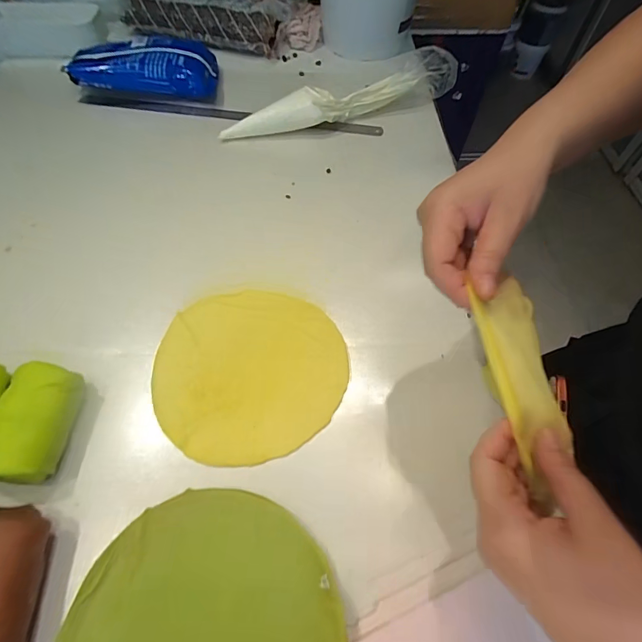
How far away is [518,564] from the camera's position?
185 millimetres

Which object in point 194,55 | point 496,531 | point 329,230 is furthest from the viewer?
point 194,55

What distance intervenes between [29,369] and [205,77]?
561 millimetres

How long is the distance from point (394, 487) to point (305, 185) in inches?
16.53

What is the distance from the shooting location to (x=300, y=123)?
0.61 metres

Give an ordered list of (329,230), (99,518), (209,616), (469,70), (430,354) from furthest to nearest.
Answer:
(469,70)
(329,230)
(430,354)
(99,518)
(209,616)

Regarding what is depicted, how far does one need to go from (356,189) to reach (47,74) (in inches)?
22.01

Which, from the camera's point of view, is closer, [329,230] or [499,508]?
[499,508]

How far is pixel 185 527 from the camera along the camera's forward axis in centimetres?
32.1

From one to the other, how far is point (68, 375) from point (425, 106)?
679mm

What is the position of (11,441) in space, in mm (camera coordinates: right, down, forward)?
(-255, 99, 314)

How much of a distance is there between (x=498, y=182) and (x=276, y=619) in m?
0.35

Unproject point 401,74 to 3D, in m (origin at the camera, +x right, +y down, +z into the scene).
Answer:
(0.136, -0.415, 0.643)

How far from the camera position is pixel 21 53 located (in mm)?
742

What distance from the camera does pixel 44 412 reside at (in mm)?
336

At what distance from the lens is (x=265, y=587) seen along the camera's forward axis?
0.30 meters

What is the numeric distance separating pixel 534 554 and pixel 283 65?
2.743ft

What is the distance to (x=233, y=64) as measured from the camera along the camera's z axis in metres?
0.73

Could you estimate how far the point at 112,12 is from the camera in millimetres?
770

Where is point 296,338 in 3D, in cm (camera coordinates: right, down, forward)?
(-2.7, 2.0, 42.8)

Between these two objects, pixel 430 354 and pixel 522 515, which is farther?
pixel 430 354

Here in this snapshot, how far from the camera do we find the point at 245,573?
30.9 cm

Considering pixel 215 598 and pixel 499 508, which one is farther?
pixel 215 598
